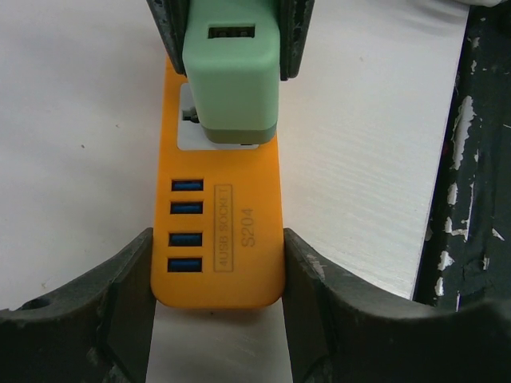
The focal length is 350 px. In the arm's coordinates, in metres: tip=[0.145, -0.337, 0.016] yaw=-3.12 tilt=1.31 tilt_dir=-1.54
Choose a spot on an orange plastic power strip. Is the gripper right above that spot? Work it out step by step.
Orange plastic power strip: at (221, 239)
Where the gripper would land: (220, 235)
Error right in the picture: about 0.001 m
Error up in the picture: about -0.008 m
Picture right, in the arm's axes = (cos(yaw), sin(yaw)) = (cos(-3.12), sin(-3.12)) = (-1.000, -0.022)
Picture up, in the arm's axes = (-sin(yaw), cos(yaw)) = (0.022, -1.000)
Move = error right * picture right + error up * picture up = 0.001 * (-1.000, -0.022) + (-0.008) * (0.022, -1.000) = (-0.001, 0.008) m
Target = tip + move = (0.145, -0.337) + (-0.001, 0.008) = (0.144, -0.329) m
Length of the move = sqrt((-0.001)^2 + 0.008^2) = 0.008 m
Lined up (within 0.02 m)? 0.008 < 0.02, so yes
